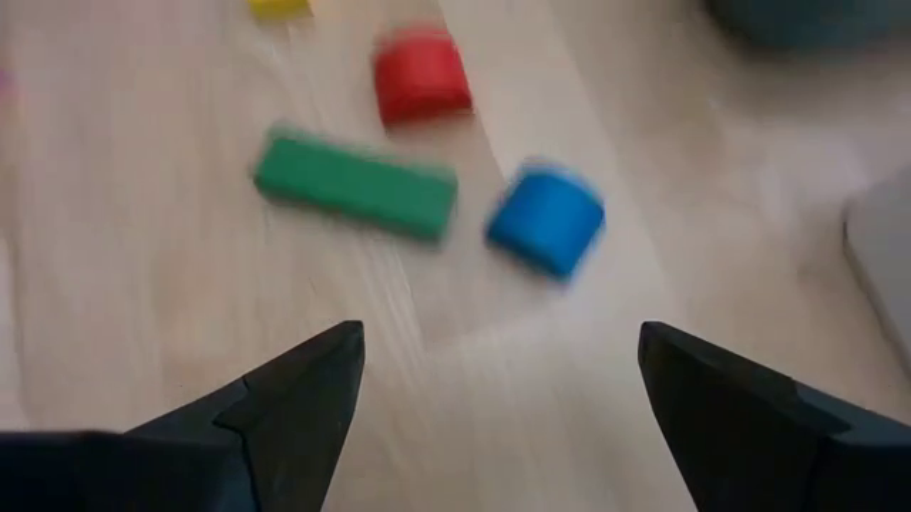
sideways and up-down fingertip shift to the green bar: Left 4.7 centimeters / up 2.2 centimeters.
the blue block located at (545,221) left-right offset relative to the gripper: Right 1.9 centimeters.
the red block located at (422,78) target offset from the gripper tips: Left 2.4 centimeters / up 5.8 centimeters / forward 8.9 centimeters.
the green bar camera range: 16.7 centimeters.
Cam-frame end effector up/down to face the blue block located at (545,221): Up.
